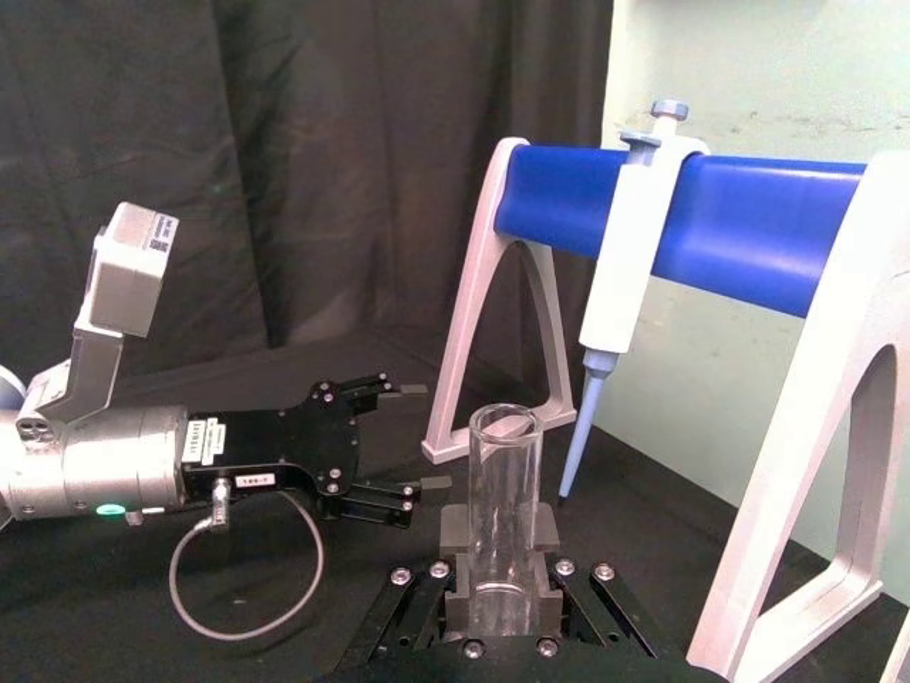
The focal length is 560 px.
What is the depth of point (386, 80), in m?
0.700
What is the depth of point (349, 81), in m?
0.683
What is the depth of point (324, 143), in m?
0.698
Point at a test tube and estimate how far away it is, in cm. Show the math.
Pixel: (504, 477)
Edges: (469, 520), (533, 521)
Apparent size = √((533 - 469)² + (521 - 520)²) = 64 px
True size ≈ 1.6 cm
Distance = focal length · true size / apparent size = 560 · 1.6 / 64 = 14.0 cm
